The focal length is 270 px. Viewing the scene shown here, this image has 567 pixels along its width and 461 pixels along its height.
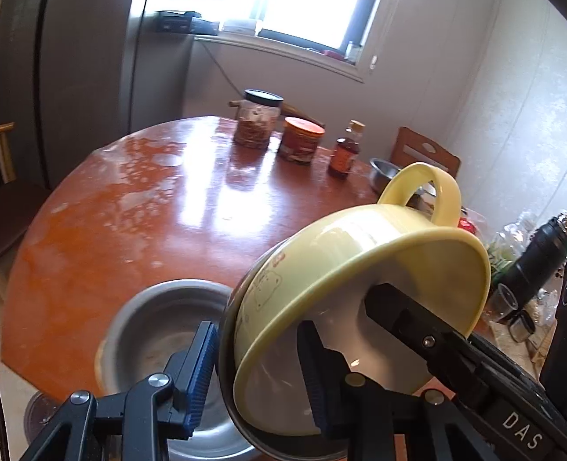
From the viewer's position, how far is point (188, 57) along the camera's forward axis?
1.157m

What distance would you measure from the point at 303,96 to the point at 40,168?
1408mm

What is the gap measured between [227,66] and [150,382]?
1.521 metres

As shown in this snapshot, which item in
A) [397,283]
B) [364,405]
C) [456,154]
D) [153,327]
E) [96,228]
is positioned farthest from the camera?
[456,154]

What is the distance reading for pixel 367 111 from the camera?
1370mm

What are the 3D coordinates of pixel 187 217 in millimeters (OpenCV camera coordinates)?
(-142, -21, 385)

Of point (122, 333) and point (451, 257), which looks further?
point (122, 333)

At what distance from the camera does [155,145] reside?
53.6cm

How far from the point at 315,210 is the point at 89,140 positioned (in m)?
0.923

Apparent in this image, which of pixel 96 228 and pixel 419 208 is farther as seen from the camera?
pixel 419 208

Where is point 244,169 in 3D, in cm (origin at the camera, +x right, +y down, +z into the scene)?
(-8.0, -13.0, 55.7)

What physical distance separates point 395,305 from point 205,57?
4.997 ft

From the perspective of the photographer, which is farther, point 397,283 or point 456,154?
point 456,154

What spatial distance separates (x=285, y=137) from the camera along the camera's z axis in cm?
64.3

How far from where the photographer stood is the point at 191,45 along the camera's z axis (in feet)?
3.643

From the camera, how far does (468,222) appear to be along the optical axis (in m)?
0.567

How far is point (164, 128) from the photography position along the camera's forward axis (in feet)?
2.044

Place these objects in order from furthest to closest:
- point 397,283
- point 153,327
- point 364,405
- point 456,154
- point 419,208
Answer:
point 456,154 > point 419,208 > point 153,327 > point 397,283 > point 364,405

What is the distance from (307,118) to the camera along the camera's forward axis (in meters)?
1.389

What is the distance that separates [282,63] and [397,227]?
145.5 centimetres

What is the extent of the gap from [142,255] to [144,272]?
0.027 meters

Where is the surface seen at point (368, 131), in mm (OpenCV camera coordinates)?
(494, -578, 1438)

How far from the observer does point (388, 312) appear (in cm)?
11.7
